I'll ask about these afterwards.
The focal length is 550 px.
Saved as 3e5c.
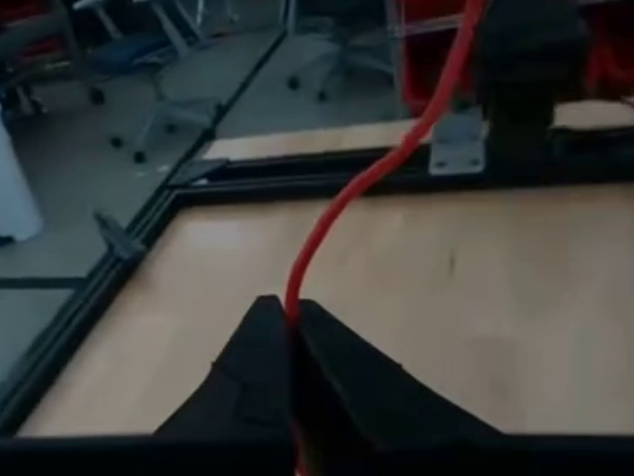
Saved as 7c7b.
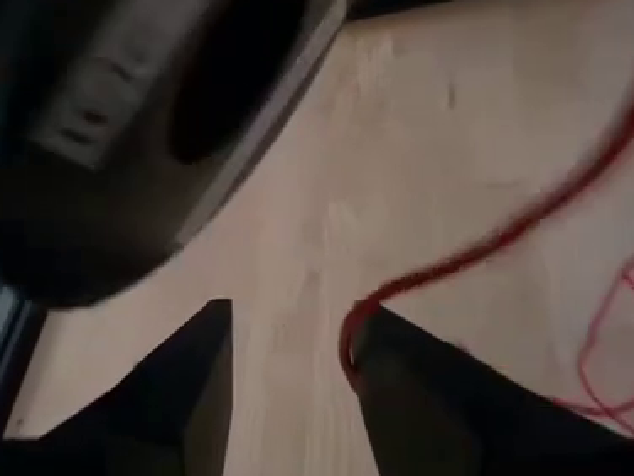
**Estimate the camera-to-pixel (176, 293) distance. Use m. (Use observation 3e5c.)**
0.499

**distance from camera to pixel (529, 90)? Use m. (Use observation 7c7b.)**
0.401

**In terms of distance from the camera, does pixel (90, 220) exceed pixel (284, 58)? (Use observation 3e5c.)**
No.

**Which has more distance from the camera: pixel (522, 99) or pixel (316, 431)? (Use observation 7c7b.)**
pixel (522, 99)

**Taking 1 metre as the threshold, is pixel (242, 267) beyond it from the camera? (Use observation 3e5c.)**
No.

